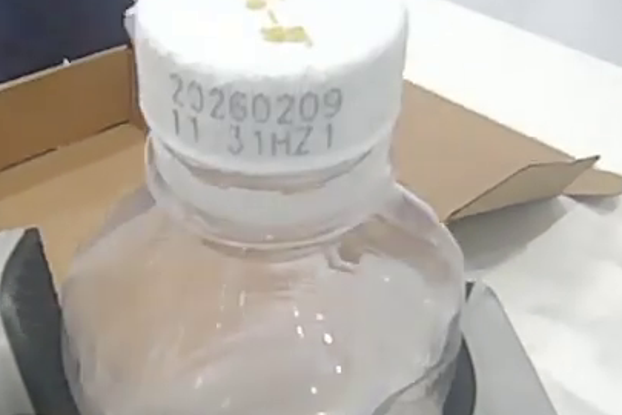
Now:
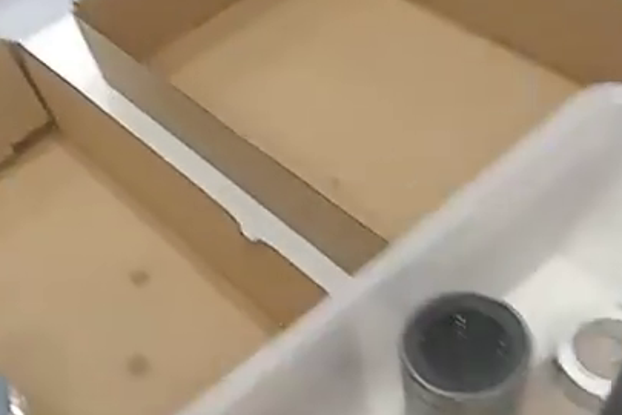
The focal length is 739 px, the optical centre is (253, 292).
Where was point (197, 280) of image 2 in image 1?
out of view
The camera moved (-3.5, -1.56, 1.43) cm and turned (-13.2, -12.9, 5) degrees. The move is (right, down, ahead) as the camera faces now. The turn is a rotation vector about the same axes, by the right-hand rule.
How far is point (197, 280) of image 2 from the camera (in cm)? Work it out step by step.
Match in image 1: out of view, so can't triangulate
Depth by eye: about 41.4 cm
